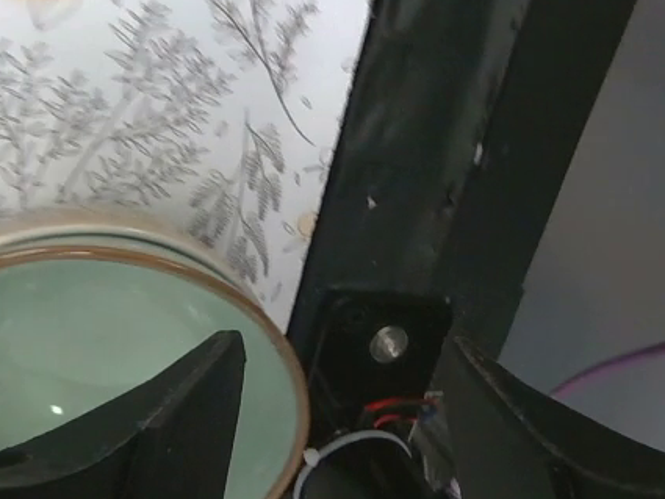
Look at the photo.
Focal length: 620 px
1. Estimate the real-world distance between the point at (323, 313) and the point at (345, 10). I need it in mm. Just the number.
129
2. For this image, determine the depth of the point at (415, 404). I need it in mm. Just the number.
323
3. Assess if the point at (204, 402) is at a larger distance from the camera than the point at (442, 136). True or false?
False.
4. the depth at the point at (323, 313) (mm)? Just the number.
281
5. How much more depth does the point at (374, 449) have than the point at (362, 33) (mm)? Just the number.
63
